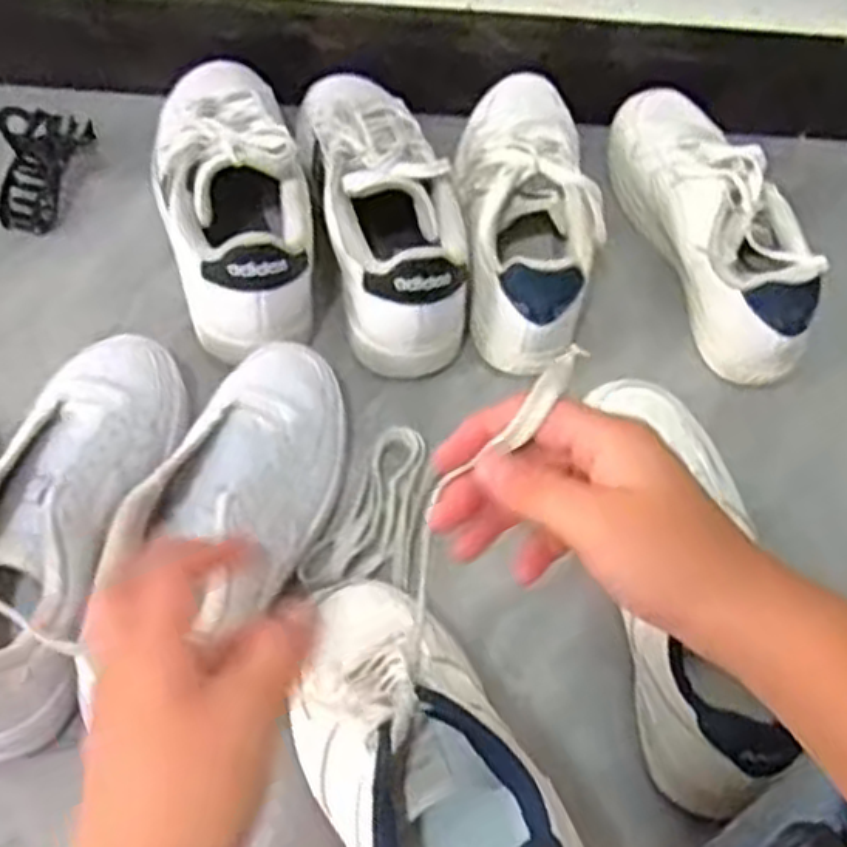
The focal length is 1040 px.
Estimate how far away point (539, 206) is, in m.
0.67
